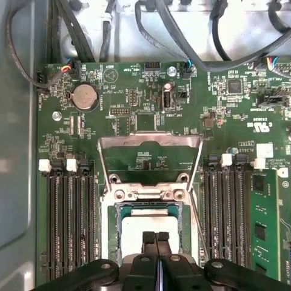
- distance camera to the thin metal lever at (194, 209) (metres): 0.18
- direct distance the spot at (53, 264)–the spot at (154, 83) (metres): 0.16
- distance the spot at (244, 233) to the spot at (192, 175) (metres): 0.06
